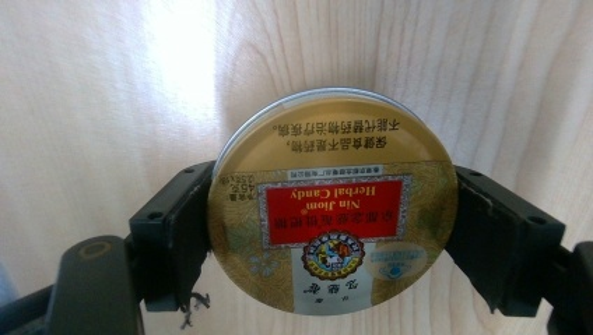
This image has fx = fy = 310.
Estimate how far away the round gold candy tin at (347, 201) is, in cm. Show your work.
True span: about 6.6 cm
Edges: (209, 201), (455, 201)
Span in pixels = 455 - 209 = 246 px
Depth = focal length * true span / span in pixels = 310 * 6.6 / 246 = 8.3 cm
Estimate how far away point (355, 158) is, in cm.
7.5
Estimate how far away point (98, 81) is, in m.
0.109
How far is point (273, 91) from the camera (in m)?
0.113
